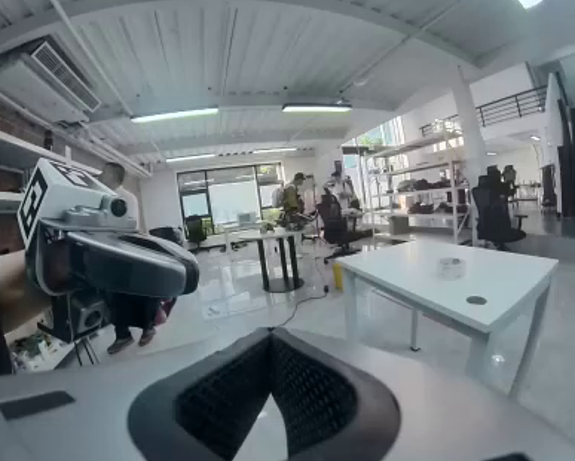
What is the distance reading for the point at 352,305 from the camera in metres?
1.206

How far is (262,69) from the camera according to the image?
248.3cm

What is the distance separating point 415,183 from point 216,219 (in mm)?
4187

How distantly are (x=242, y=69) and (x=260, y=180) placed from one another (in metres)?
2.844

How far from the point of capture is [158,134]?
3.853m

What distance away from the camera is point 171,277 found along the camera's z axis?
169 millimetres

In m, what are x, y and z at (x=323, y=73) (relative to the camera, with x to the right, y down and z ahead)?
(0.535, -2.230, 2.773)

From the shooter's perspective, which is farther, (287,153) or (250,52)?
(287,153)

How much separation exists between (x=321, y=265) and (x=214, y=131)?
137.89 inches

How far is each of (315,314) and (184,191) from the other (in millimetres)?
4169

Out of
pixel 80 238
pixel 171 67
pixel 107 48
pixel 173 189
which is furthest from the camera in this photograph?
pixel 173 189

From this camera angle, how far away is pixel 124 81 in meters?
1.992

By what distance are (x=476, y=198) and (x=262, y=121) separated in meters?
3.923

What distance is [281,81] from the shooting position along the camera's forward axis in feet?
9.362

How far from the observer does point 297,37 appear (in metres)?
1.960

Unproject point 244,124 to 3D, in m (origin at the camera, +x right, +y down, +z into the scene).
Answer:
(-0.871, -2.179, 4.245)

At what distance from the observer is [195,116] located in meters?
3.484

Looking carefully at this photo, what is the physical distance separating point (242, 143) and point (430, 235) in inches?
168.65

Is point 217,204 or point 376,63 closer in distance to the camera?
point 376,63

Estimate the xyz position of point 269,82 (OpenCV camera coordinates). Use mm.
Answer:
(-238, -2131, 2845)

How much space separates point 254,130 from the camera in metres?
4.664

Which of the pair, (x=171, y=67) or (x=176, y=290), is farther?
(x=171, y=67)

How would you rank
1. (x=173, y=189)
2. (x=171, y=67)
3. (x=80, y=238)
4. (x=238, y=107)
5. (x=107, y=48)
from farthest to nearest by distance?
(x=173, y=189)
(x=238, y=107)
(x=171, y=67)
(x=107, y=48)
(x=80, y=238)
